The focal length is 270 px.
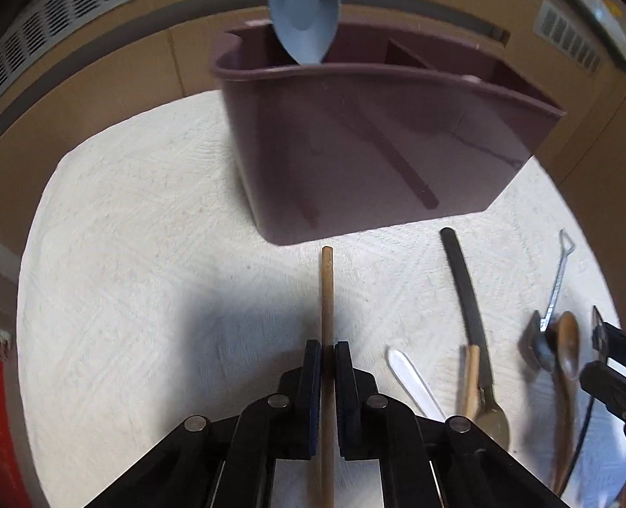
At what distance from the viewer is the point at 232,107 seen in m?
0.077

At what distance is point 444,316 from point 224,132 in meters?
0.218

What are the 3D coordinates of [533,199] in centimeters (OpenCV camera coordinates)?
(21.0, -5.9, 19.1)

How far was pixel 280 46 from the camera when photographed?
0.368ft

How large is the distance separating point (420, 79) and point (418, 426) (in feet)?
0.361

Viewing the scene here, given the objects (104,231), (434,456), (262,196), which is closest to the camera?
(434,456)

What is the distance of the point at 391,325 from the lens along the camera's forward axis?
13.5 centimetres

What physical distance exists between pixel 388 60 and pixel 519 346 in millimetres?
195

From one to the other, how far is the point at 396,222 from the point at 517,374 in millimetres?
127

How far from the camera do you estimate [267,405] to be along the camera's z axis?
0.245ft

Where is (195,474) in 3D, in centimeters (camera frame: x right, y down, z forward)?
(-3.0, 5.3, 4.5)

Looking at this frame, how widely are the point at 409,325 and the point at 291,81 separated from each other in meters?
0.126

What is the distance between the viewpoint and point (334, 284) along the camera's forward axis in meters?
0.145

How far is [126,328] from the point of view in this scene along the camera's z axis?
127 millimetres

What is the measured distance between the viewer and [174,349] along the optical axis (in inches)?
4.89

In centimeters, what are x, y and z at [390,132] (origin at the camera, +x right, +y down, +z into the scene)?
(2.9, -4.8, 9.4)

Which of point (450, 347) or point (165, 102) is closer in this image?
point (450, 347)

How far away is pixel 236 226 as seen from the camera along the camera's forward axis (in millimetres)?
161

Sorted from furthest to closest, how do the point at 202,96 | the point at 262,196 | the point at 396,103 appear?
the point at 202,96
the point at 262,196
the point at 396,103

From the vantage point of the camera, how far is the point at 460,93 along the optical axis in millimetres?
78

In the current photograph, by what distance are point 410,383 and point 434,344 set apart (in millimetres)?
26

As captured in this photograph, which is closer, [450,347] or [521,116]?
[521,116]

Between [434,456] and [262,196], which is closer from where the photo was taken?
[434,456]
